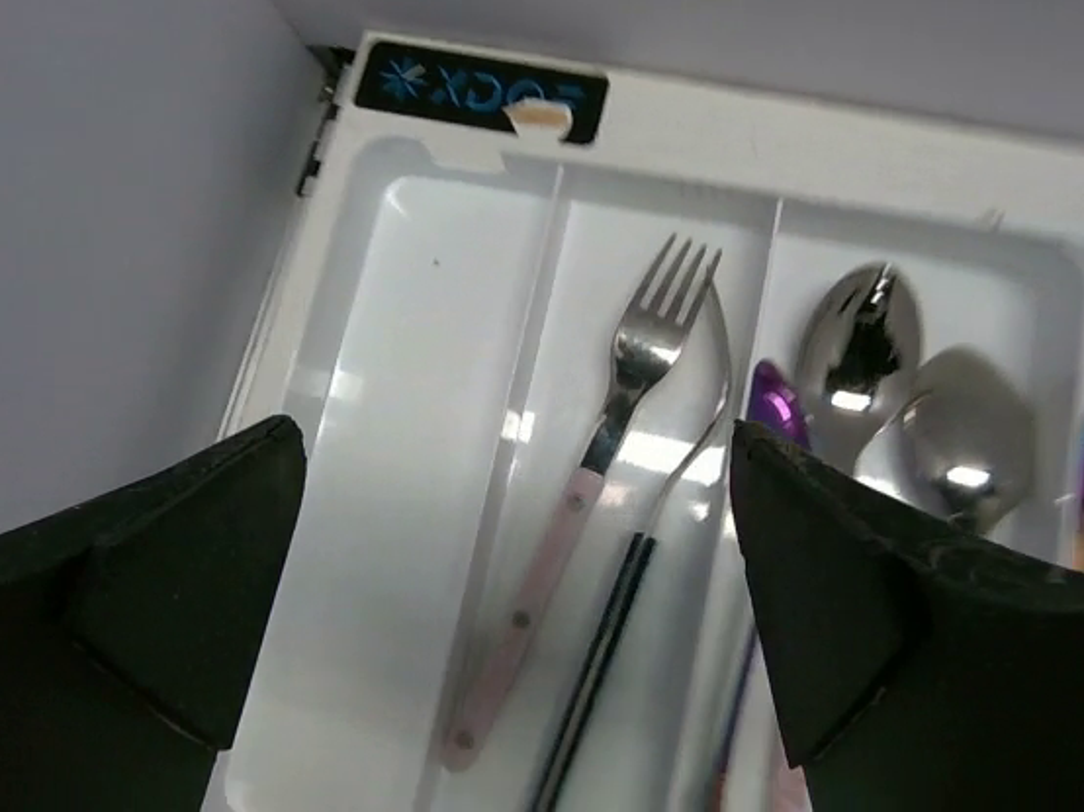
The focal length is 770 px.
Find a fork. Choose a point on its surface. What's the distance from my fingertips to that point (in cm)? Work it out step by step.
Where the fingertips would meet: at (513, 436), depth ~ 14.9 cm
Fork: at (658, 321), depth ~ 28.2 cm
Forward = object depth - fingertip depth = 28.2 - 14.9 = 13.3 cm
Right of the fingertips ~ 4.8 cm
Down from the fingertips ~ -2.7 cm
Total distance = sqrt(forward**2 + right**2 + down**2) = sqrt(13.3**2 + 4.8**2 + (-2.7)**2) = 14.4 cm
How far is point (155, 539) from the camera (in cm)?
9.5
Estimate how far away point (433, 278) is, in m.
0.31
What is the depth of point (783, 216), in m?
0.28
